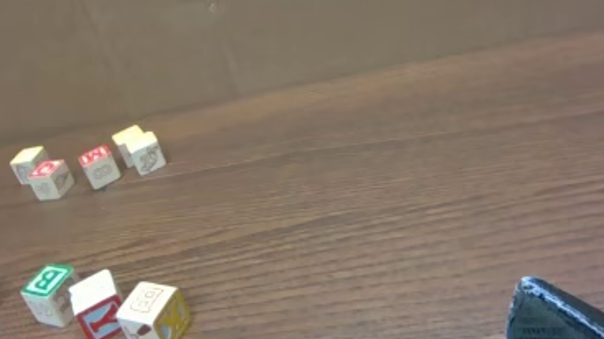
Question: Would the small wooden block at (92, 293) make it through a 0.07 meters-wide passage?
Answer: yes

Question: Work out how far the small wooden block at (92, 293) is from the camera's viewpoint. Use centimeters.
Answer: 35.7 centimeters

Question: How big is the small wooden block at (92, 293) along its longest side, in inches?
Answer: 1.6 inches

